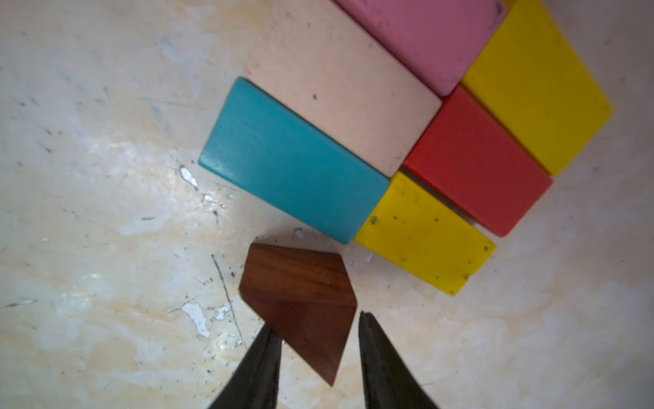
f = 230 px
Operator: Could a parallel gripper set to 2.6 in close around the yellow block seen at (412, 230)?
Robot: yes
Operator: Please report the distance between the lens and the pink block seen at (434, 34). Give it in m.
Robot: 0.071 m
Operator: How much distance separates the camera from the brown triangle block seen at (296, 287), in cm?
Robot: 8.5 cm
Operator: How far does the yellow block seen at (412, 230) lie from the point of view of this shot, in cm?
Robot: 9.4 cm
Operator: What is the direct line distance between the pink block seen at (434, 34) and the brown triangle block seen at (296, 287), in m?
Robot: 0.091 m
